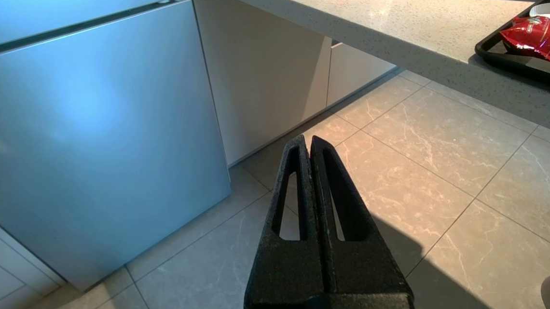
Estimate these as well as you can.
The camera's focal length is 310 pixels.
point (182, 245) distance to camera - 1.1 m
closest between point (271, 68) and point (298, 116) - Point (271, 68)
point (271, 23) camera distance - 1.0 m
point (430, 149) observed depth - 1.4 m
sensor-to-point (366, 97) distance - 1.7 m
point (516, 186) depth - 1.3 m
estimated 3D distance, point (271, 23) to point (366, 97) - 0.9 m
